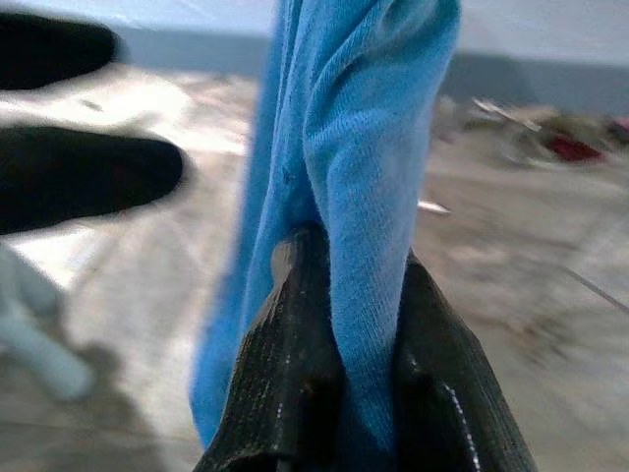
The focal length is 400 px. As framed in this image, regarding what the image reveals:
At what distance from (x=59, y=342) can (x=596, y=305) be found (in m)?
1.260

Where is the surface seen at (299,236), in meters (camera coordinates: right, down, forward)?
(-0.003, 0.001, 0.081)

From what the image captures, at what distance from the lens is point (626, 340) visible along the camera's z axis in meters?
0.932

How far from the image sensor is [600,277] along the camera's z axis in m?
1.057

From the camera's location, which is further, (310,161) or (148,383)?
(148,383)

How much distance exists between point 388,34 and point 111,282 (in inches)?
40.60

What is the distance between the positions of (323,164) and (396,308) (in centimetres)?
2.6

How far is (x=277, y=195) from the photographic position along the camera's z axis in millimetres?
97

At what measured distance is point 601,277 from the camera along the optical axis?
105.7cm

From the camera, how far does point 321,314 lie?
6.1 centimetres

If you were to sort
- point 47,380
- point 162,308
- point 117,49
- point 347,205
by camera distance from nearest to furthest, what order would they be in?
point 347,205 → point 117,49 → point 47,380 → point 162,308

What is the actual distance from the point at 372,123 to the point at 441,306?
3.1 centimetres

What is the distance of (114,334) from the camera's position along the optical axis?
0.868 meters

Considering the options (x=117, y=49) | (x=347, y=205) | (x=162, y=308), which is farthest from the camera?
(x=162, y=308)

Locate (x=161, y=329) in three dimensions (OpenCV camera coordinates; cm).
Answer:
(-33.6, 21.6, 88.2)

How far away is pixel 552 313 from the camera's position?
970 mm

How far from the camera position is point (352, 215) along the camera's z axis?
61 millimetres

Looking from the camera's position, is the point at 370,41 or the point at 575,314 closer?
the point at 370,41

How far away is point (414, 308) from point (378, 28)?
1.84 inches

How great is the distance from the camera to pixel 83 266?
3.238 feet

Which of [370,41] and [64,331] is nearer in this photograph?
[370,41]

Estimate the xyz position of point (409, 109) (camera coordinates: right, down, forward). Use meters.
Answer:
(0.016, -0.020, 0.066)

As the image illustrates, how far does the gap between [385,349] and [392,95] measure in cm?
4.1
